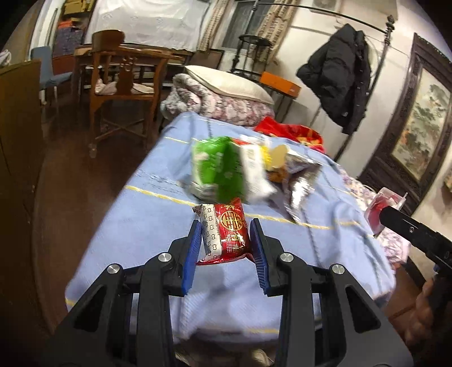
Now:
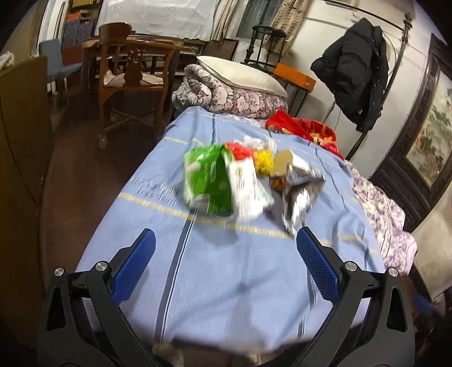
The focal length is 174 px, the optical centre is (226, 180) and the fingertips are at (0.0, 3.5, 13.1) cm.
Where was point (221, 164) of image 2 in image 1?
[227, 154]
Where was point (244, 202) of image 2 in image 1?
[254, 183]
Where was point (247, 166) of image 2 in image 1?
[256, 150]
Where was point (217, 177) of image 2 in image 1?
[224, 167]
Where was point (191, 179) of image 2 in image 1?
[200, 170]
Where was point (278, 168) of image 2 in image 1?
[275, 162]
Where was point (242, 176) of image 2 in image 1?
[253, 156]
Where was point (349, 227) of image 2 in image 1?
[345, 214]
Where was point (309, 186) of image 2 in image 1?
[306, 174]
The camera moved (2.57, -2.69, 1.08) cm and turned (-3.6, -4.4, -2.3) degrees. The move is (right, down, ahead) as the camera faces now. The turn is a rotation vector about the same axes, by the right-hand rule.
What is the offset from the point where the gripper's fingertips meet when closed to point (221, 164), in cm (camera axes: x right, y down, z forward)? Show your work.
Match in image 1: (227, 154)
Lens distortion: small
With the camera's turn undone = (227, 154) rotated by (3.6, 4.4, 2.3) degrees = (242, 143)
Shift in x = 242 - 221 = 21 px
Pixels from centre = 242 - 226 = 16 px
Depth = (focal length * move right - pixels from centre * move ahead) / shift = (174 * 2.57 - 16 * 1.08) / 21 = (447.18 - 17.28) / 21 = 429.9 / 21 = 20.5 cm
Right of the camera = (x - centre x) * depth / focal length = (221 - 226) * 20.5 / 174 = -0.6 cm
Down from the camera = (y - centre y) * depth / focal length = (164 - 180) * 20.5 / 174 = -1.9 cm
From the fingertips = (right, down, depth) - fingertips = (-0.6, -1.9, 20.5) - (0.0, 3.5, 13.1) = (-0.6, -5.4, 7.4) cm
Is that point where the fingertips would close? no
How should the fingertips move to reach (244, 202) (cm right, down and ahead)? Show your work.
Match in image 1: (254, 183)
Lens distortion: small
With the camera's turn undone = (254, 183) rotated by (3.6, 4.4, 2.3) degrees = (268, 173)
Shift in y = 173 - 202 = -29 px
Pixels from centre = 173 - 180 = -7 px
Depth = (focal length * move down - pixels from centre * move ahead) / shift = (174 * (-2.69) - (-7) * 1.08) / (-29) = (-468.06 - (-7.56)) / (-29) = -460.5 / (-29) = 15.9 cm
Right of the camera = (x - centre x) * depth / focal length = (244 - 226) * 15.9 / 174 = 1.6 cm
Down from the camera = (y - centre y) * depth / focal length = (202 - 180) * 15.9 / 174 = 2.0 cm
From the fingertips = (right, down, depth) - fingertips = (1.6, 2.0, 15.9) - (0.0, 3.5, 13.1) = (1.6, -1.5, 2.8) cm
Is that point where the fingertips would close? no
